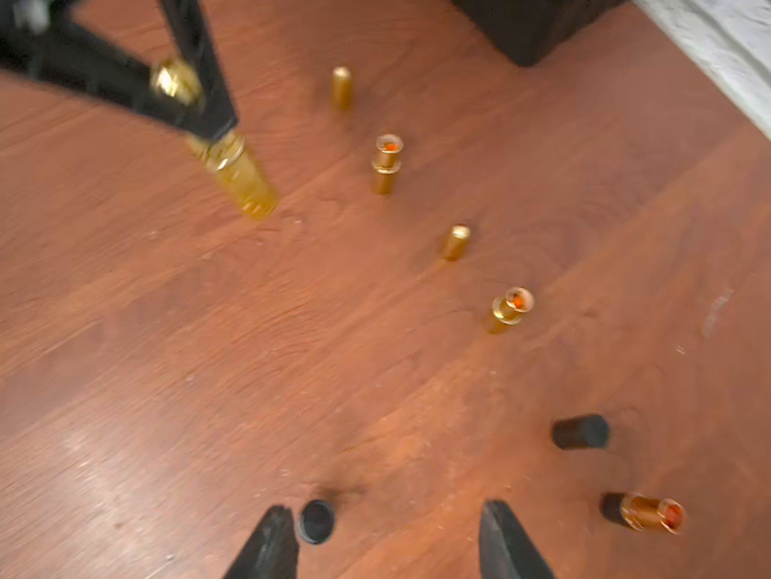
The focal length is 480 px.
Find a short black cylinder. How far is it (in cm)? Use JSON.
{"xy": [584, 432], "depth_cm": 31.1}
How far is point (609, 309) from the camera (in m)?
0.393
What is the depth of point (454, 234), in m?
0.364
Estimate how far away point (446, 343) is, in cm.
36.7
